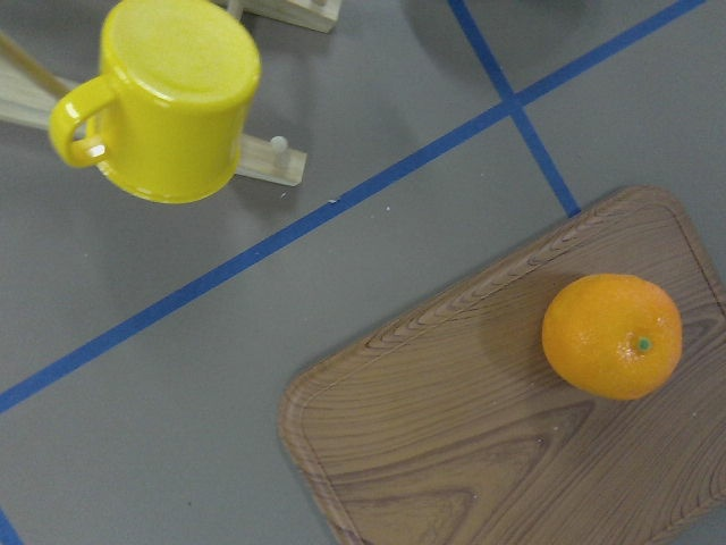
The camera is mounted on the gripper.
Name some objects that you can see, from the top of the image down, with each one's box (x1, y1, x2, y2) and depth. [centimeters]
- yellow mug: [49, 0, 261, 203]; 21.8 cm
- wooden mug rack: [0, 0, 341, 186]; 26.3 cm
- brown wooden tray: [279, 187, 726, 545]; 32.6 cm
- orange fruit: [541, 274, 682, 400]; 28.4 cm

